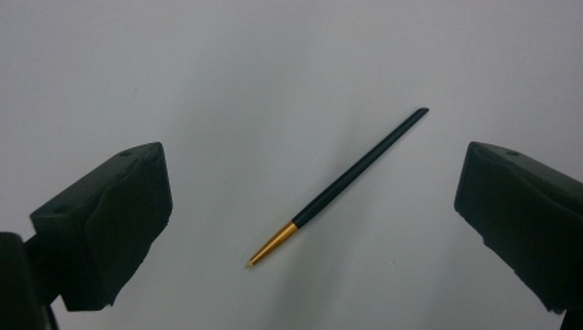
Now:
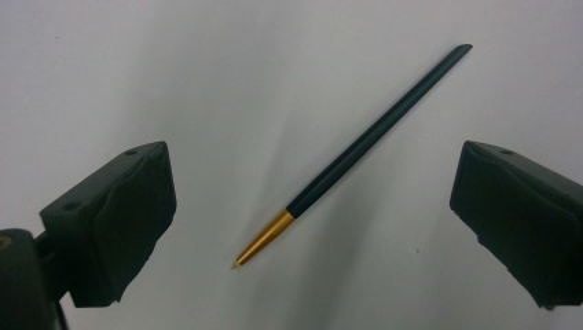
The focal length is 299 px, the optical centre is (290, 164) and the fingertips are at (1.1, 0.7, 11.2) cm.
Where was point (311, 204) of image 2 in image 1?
[312, 217]
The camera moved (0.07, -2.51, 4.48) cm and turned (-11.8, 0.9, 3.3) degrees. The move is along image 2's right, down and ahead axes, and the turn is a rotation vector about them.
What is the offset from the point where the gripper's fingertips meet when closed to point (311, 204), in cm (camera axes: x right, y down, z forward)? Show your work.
In image 1: (312, 217)
Lens distortion: small
With the camera's turn undone = (312, 217) rotated by (11.8, -0.9, -3.3) degrees = (308, 154)
Shift in y = 154 − 204 = -50 px
Pixels from centre = 154 − 164 = -10 px
Depth = (focal length × move down − pixels from centre × move ahead) / shift = (299 × (-2.51) − (-10) × 4.48) / (-50) = (-750.49 − (-44.8)) / (-50) = -705.69 / (-50) = 14.1 cm
Right of the camera = (x − centre x) × depth / focal length = (311 − 290) × 14.1 / 299 = 1.0 cm
Down from the camera = (y − centre y) × depth / focal length = (204 − 164) × 14.1 / 299 = 1.9 cm
From the fingertips = (right, down, depth) − fingertips = (1.0, 1.9, 14.1) − (1.1, 0.7, 11.2) = (-0.1, 1.2, 2.9) cm
If I closed now, would that point be between the fingertips? no
